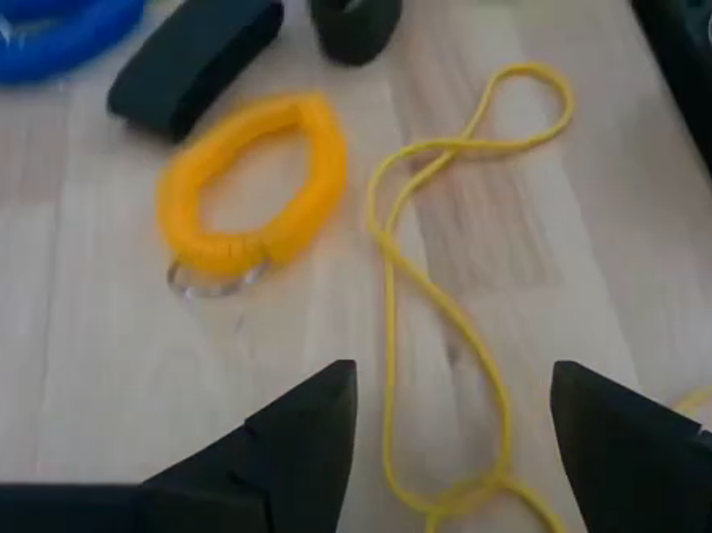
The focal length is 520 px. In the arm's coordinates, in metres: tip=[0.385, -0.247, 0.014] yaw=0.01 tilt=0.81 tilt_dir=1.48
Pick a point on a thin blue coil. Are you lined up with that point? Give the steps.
Thin blue coil: pixel (84, 24)
Where the gripper would land, going straight down: (440, 404)
Error right in the image ≈ -0.104 m
Error up in the image ≈ 0.107 m
Image right, in the arm's axes = (cos(yaw), sin(yaw)) = (cos(0.01), sin(0.01)) = (1.000, 0.010)
Image up, in the arm's axes = (-sin(yaw), cos(yaw)) = (-0.010, 1.000)
Move = error right × image right + error up × image up = -0.104 × (1.000, 0.010) + 0.107 × (-0.010, 1.000) = (-0.105, 0.106) m
Target = tip + move = (0.385, -0.247) + (-0.105, 0.106) = (0.280, -0.141) m
Distance to move = √((-0.105)² + 0.106²) = 0.149 m
Lined up (within 0.02 m)? 0.149 ≥ 0.02, so no
